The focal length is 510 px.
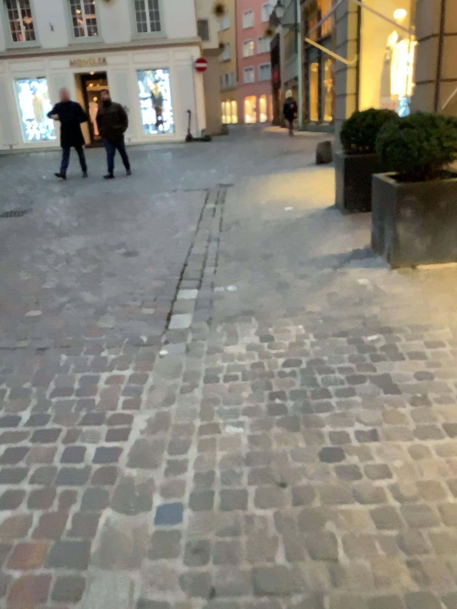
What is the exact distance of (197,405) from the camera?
7.43 ft

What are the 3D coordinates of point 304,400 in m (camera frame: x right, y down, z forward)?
(0.33, 0.42, 2.22)

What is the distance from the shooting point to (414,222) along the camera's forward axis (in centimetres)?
365

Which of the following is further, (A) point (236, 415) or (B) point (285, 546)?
(A) point (236, 415)

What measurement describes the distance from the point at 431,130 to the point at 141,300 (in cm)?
231

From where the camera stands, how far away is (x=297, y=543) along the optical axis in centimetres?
152

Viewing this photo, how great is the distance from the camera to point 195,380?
2.47 meters

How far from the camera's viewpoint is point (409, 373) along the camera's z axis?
92.5 inches

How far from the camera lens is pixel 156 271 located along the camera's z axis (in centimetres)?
409

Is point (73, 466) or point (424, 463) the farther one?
point (73, 466)

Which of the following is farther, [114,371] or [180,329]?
[180,329]

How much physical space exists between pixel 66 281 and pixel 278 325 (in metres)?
1.85

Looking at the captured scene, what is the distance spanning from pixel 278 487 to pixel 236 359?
97 cm

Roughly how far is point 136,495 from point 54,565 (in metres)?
0.35

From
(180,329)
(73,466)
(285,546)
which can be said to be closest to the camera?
(285,546)

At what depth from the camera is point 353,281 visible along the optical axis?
141 inches

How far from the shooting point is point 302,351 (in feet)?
8.68

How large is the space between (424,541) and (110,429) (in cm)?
124

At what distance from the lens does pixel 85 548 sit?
1.55 metres

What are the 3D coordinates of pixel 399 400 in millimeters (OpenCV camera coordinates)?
(717, 403, 2156)

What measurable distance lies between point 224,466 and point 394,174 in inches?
107

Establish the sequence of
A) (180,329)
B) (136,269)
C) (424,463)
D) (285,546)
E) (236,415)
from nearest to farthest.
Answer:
(285,546), (424,463), (236,415), (180,329), (136,269)

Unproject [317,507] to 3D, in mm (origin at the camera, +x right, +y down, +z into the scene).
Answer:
(281, 647, 1640)
